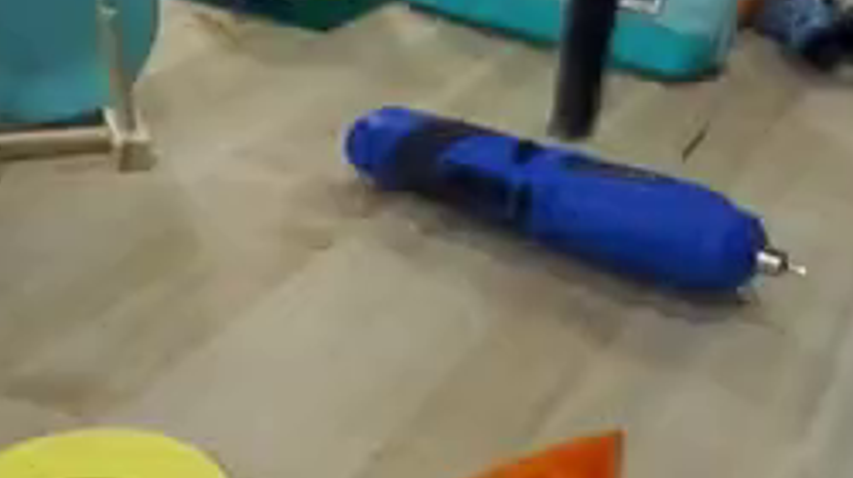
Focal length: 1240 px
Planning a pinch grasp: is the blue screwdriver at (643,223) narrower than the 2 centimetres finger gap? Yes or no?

No.

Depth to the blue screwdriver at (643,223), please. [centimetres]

53.9 centimetres.

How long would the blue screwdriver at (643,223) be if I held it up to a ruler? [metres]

0.223 metres.

